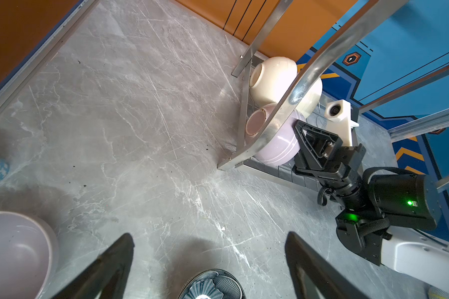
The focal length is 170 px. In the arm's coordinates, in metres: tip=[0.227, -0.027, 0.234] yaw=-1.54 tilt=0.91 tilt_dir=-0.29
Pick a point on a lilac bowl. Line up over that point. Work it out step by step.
Lilac bowl: at (283, 147)
Where the gripper would land: (161, 226)
Offset right in the image: about 0.178 m
Offset up in the image: about 0.118 m
Image right, in the arm's axes = (cos(yaw), sin(yaw)) = (cos(-1.54), sin(-1.54)) = (0.031, -1.000)
Image up, in the arm's axes = (-sin(yaw), cos(yaw)) = (1.000, 0.031)
Move = offset right * image right + offset up * image up = 0.178 * (0.031, -1.000) + 0.118 * (1.000, 0.031) = (0.124, -0.174) m
Goal = tip + move = (0.227, -0.027) + (0.124, -0.174) = (0.351, -0.201) m
Distance to move = sqrt(0.124^2 + (-0.174)^2) = 0.214 m
Lined up before the move (within 0.02 m)? 0.214 >= 0.02, so no
